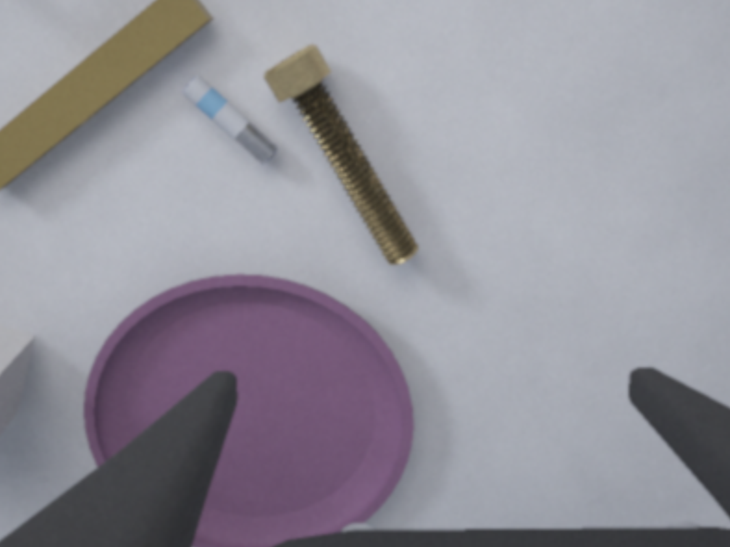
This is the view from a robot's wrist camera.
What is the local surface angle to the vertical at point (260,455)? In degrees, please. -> 90°.
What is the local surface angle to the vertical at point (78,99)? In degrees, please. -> 90°.
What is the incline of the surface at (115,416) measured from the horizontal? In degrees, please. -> 22°.
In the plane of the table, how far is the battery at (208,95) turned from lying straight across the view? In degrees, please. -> 44°.
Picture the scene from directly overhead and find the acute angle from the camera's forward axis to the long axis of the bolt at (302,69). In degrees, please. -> 26°.
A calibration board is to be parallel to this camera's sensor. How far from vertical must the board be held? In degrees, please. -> 67°.
